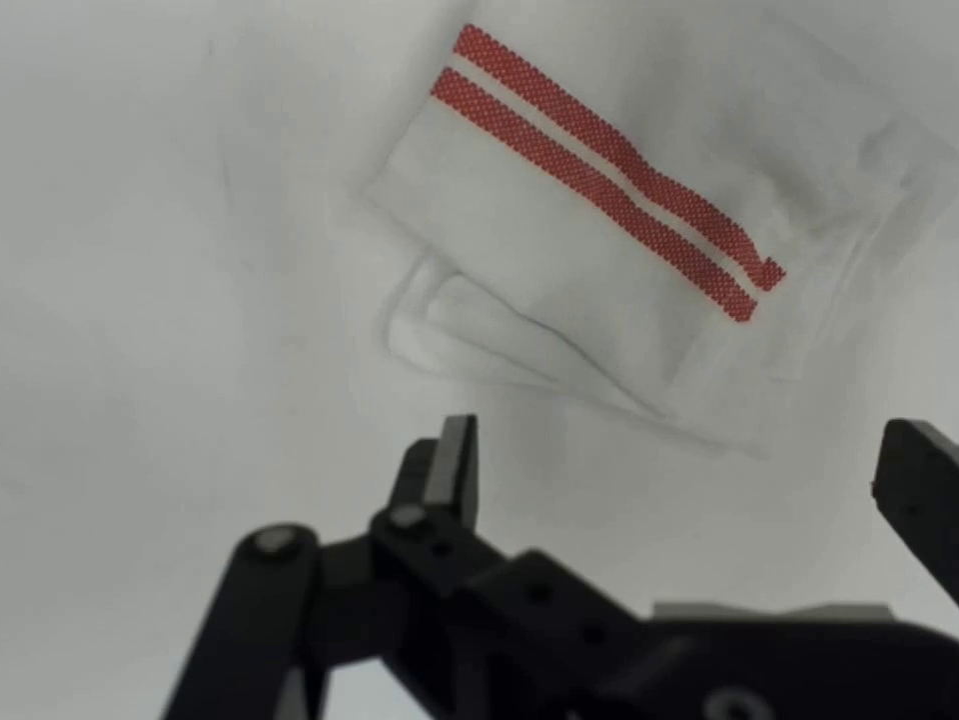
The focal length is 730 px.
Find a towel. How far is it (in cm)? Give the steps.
Pixel: (658, 181)
Edge pixels: (429, 90), (827, 326)
Size in the image = sqrt((827 - 429)^2 + (326 - 90)^2) = 463 px
Real size: about 16.6 cm
Depth = focal length * real size / size in the image = 730 * 16.6 / 463 = 26.2 cm
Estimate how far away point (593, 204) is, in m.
0.256
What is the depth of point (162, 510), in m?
0.342
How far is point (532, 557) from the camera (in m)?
0.098
